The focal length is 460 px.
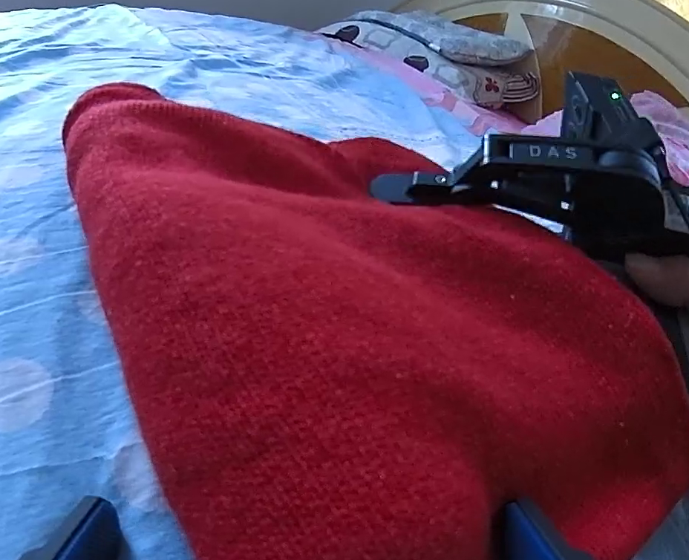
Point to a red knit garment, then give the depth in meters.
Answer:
[357,348], 0.098 meters

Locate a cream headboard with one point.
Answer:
(654, 29)

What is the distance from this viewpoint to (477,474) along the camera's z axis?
95 mm

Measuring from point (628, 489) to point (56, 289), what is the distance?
0.217 metres

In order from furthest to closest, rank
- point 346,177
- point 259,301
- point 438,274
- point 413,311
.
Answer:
point 346,177 → point 438,274 → point 413,311 → point 259,301

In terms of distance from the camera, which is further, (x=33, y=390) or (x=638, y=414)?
(x=638, y=414)

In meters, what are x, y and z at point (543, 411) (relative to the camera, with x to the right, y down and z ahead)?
(0.058, 0.035, 0.117)

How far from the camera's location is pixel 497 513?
0.096 metres

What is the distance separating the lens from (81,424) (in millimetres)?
104

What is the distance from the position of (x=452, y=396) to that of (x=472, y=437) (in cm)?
1.1

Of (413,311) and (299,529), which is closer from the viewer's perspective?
(299,529)

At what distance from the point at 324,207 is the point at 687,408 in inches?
6.22

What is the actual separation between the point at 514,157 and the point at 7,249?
8.20 inches

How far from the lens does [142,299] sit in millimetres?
104

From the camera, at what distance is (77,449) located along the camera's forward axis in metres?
0.098

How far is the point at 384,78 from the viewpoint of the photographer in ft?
2.431

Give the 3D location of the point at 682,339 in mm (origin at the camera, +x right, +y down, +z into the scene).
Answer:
(153, 17, 161)

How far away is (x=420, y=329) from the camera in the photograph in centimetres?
11.5

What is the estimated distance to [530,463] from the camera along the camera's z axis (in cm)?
10.7
